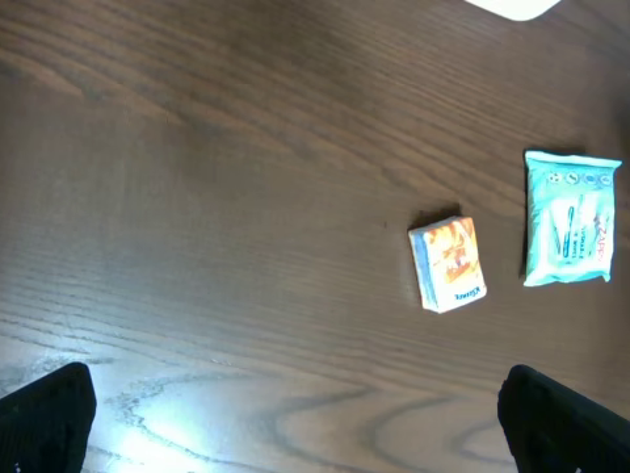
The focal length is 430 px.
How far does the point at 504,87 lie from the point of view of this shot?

About 42.0 centimetres from the camera.

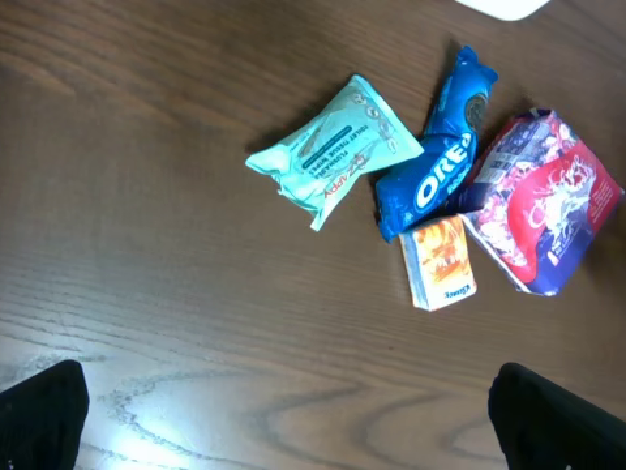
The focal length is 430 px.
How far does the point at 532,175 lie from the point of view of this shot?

About 36.6 centimetres from the camera.

